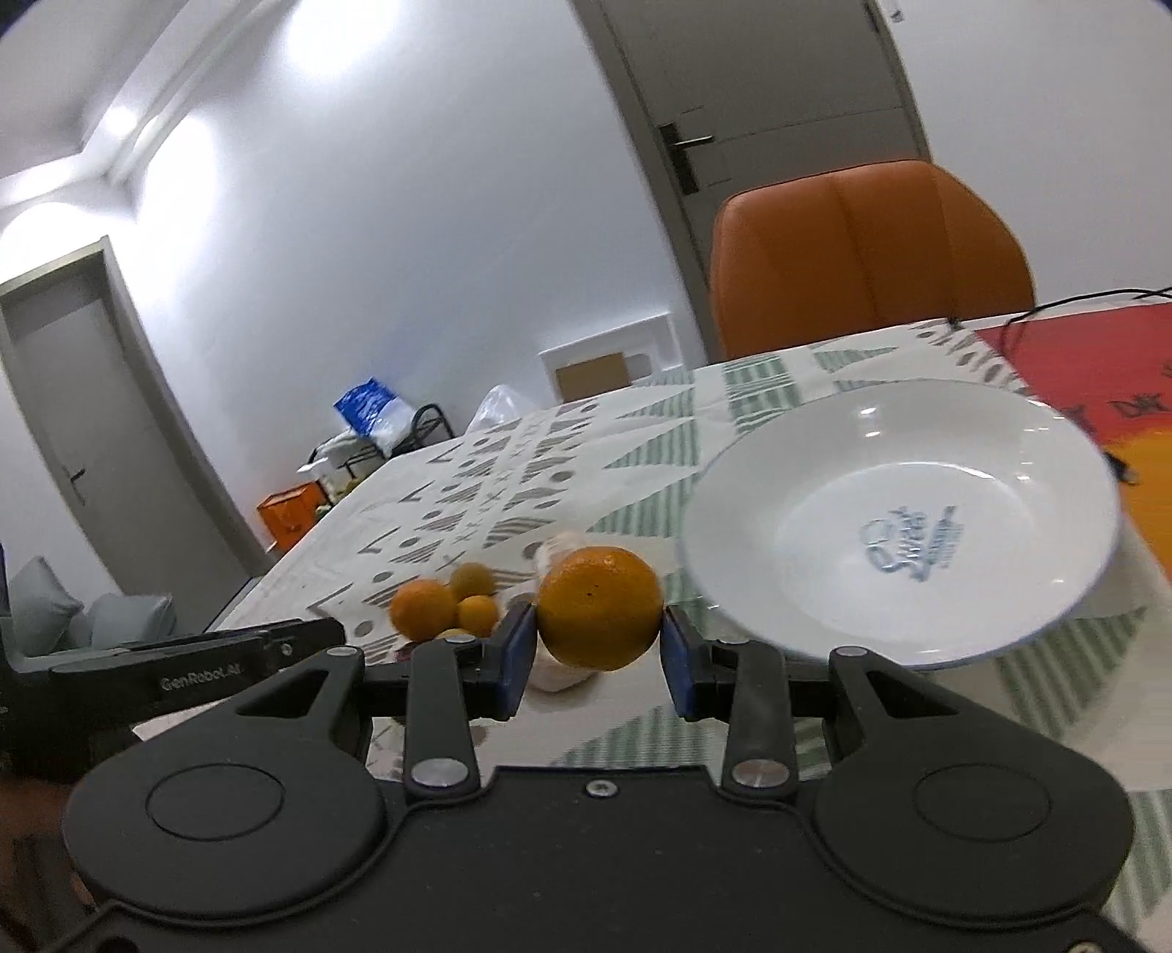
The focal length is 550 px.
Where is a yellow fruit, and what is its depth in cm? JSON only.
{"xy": [600, 603], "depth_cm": 12.9}
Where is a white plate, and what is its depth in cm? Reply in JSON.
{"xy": [925, 524], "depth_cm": 23.1}
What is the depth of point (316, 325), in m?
1.932
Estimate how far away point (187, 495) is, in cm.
220.3
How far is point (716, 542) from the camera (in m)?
0.245
